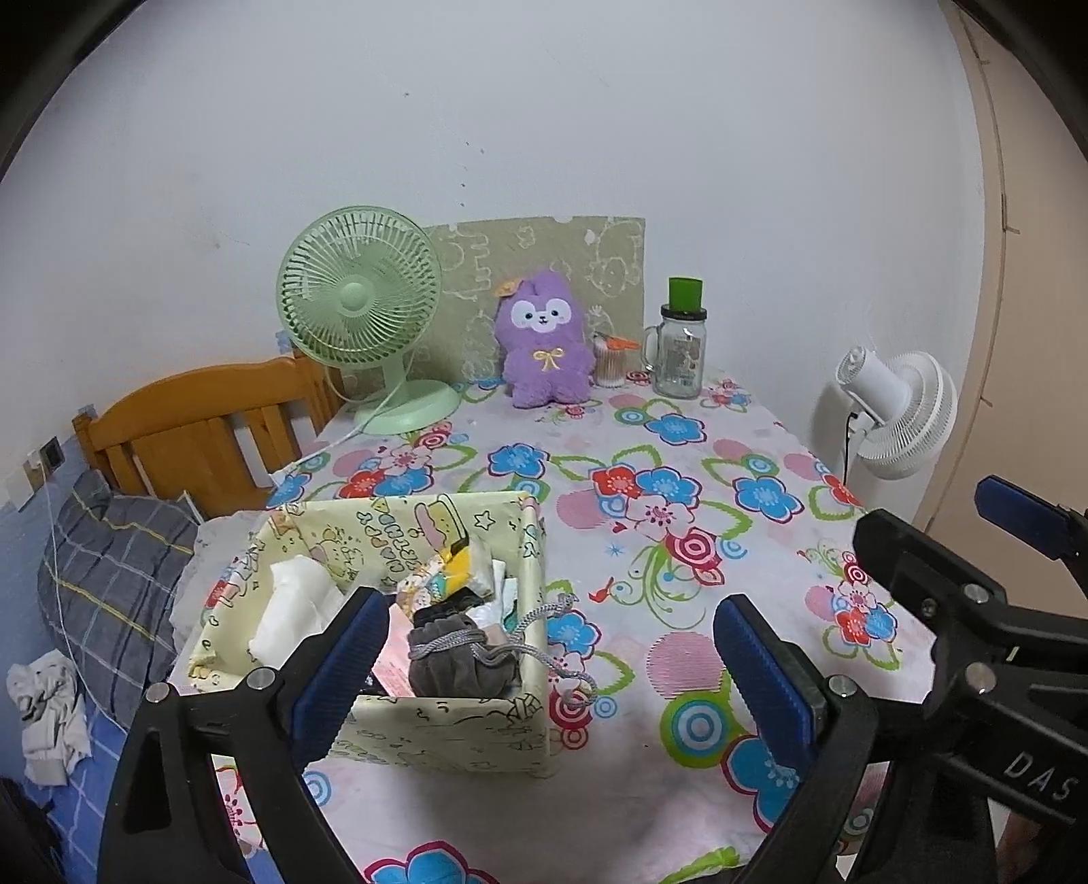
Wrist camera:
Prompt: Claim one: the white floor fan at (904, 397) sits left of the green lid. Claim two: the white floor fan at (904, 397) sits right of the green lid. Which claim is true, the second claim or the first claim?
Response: the second claim

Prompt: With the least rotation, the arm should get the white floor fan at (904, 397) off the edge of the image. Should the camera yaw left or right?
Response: left

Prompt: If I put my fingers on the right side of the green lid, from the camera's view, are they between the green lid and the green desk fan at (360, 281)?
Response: no

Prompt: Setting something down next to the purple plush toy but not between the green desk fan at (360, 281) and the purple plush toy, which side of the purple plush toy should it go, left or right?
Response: right

